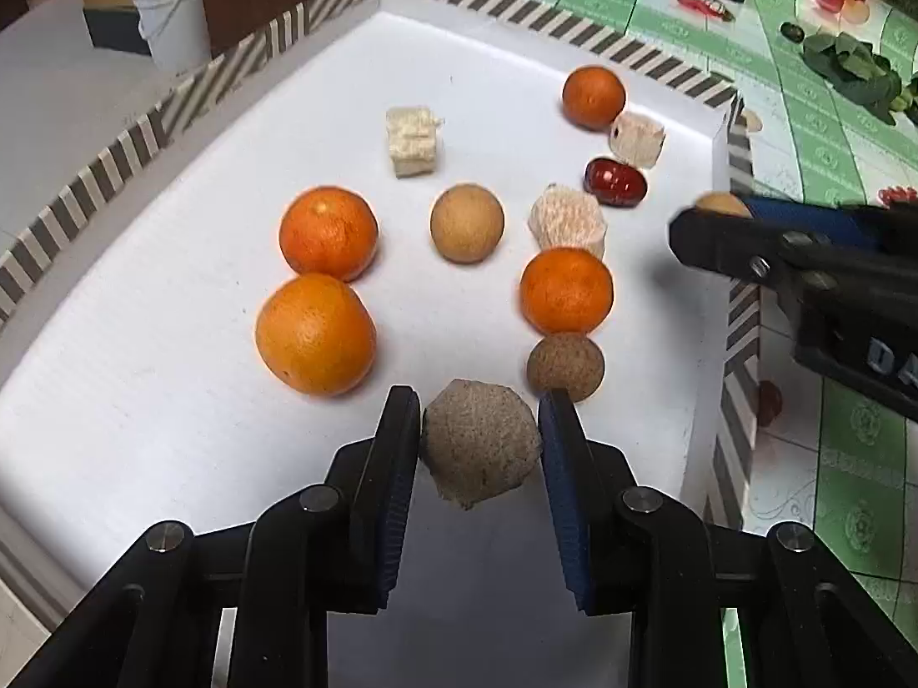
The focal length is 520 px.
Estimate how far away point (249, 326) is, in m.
0.156
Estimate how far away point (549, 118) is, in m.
0.248
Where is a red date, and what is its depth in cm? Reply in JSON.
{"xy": [619, 187], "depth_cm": 20.8}
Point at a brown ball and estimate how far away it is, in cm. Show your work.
Pixel: (568, 360)
Endpoints: (529, 357), (603, 373)
Apparent span = √((603 − 529)² + (373 − 357)²) = 76 px
Actual span ≈ 2.3 cm
Distance = focal length × actual span / apparent span = 520 × 2.3 / 76 = 15.7 cm
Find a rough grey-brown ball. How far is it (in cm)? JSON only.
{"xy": [480, 435], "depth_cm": 11.0}
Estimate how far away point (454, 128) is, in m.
0.231
